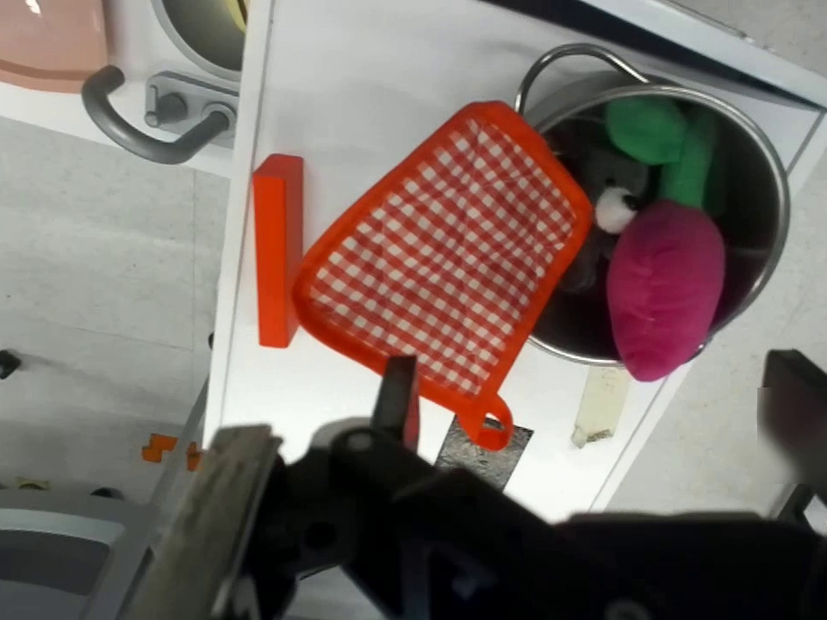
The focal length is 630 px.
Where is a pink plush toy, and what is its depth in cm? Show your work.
Location: (665, 278)
Edges: (639, 380), (684, 207)
Size in pixels = √((684 − 639)² + (380 − 207)²) = 179 px
Actual size ≈ 7.2 cm
Depth = focal length × actual size ÷ size in pixels = 630 × 7.2 ÷ 179 = 25.3 cm
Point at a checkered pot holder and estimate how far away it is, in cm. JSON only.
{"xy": [432, 269], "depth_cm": 23.7}
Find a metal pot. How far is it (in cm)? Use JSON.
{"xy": [573, 334], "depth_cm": 28.1}
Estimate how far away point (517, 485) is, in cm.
38.2
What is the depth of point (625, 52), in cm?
27.0
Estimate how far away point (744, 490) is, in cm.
153.9
